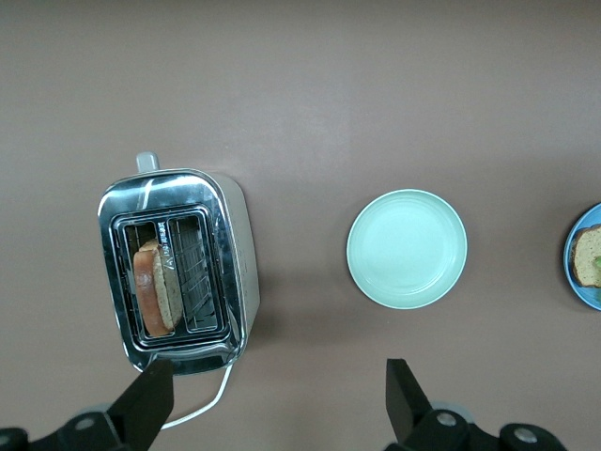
the spot at (279, 214) camera range: 60.3 centimeters
the spot at (277, 352) ↔ the spot at (487, 67) distance: 58.8 centimeters
viewer distance to the spot at (461, 410): 64.5 centimeters
est. distance the spot at (545, 385) to the spot at (412, 179): 44.2 centimeters
